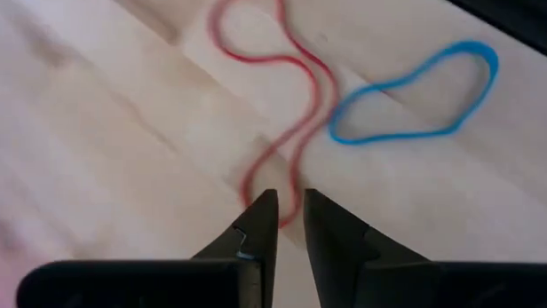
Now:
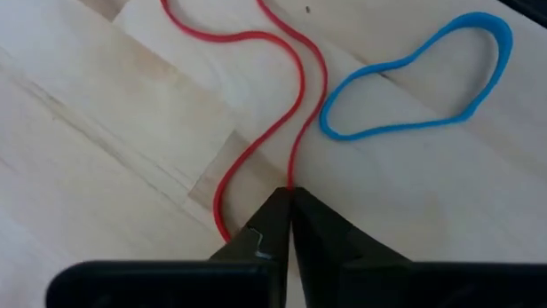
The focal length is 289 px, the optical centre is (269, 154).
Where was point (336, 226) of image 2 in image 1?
on the gripper
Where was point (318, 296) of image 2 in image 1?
on the gripper
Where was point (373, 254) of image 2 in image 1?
on the gripper
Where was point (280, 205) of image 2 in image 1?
on the gripper
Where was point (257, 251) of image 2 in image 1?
on the gripper
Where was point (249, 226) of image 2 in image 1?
on the gripper
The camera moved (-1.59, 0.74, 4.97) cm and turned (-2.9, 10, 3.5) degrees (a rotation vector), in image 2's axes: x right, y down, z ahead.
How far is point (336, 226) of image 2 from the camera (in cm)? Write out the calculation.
Match in image 1: it moves with the camera, so can't triangulate
Depth ≈ 7.4 cm
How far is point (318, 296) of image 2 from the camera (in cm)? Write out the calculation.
Match in image 1: it moves with the camera, so can't triangulate
Depth ≈ 7.4 cm
